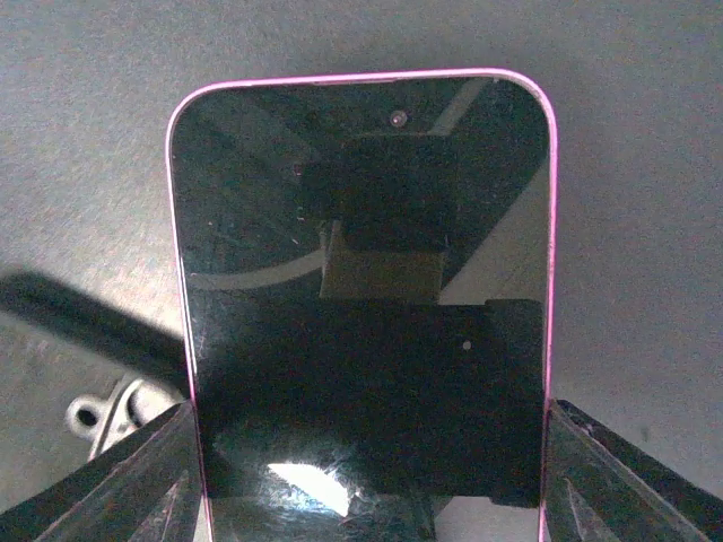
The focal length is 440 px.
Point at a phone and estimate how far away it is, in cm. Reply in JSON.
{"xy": [365, 217], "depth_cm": 8.4}
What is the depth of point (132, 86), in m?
0.109
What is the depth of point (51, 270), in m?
0.118
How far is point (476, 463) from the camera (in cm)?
8.9
